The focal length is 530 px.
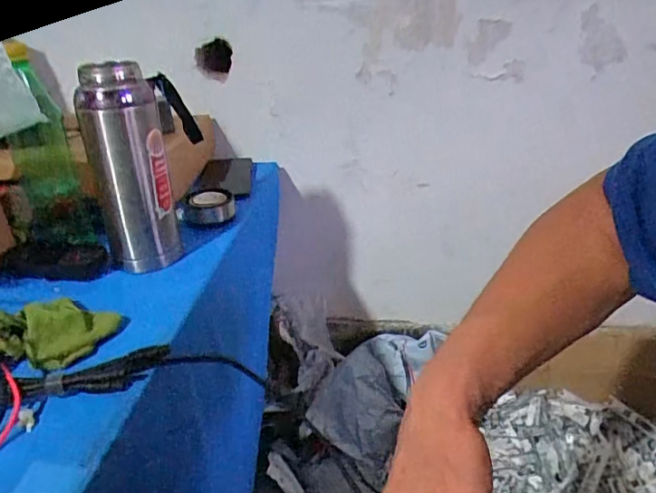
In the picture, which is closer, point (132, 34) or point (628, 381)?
point (628, 381)

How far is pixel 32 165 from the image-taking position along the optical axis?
61.8 cm

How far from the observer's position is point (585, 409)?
95.5cm

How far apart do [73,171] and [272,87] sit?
43.1 cm

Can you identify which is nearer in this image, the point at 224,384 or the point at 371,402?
the point at 224,384

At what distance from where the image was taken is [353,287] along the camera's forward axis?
1.04 meters

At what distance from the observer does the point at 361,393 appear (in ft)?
3.28

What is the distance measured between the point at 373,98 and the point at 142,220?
0.45 m

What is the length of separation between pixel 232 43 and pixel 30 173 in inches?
16.48

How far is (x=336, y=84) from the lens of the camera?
2.862 feet

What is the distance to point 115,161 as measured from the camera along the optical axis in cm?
54.8

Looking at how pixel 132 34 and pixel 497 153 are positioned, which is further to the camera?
pixel 132 34

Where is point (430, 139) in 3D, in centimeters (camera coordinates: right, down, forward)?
(17.3, -18.0, 88.9)

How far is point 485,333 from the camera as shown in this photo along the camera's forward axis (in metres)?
0.34

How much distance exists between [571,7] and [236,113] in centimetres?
60.7

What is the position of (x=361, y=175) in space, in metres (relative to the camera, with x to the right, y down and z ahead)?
(0.058, -0.126, 0.934)

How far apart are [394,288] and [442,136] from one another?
12.70 inches

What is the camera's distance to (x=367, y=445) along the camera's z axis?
98.7cm

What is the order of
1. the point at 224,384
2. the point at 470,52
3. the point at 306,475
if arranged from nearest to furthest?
the point at 224,384, the point at 470,52, the point at 306,475

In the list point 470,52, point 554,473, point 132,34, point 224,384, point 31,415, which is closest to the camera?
point 31,415

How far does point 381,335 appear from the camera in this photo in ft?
3.37

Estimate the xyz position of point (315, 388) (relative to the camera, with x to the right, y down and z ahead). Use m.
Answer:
(-0.023, 0.264, 0.984)

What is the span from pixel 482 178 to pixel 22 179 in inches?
27.05
